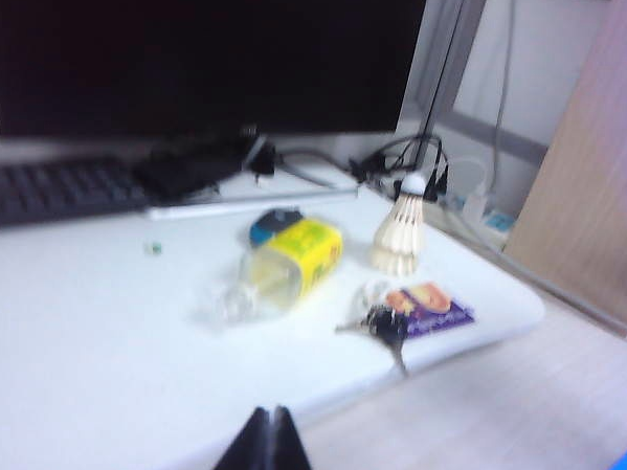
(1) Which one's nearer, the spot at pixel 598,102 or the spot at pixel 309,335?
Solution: spot at pixel 309,335
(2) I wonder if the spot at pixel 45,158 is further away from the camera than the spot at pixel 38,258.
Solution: yes
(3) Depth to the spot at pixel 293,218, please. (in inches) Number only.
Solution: 21.4
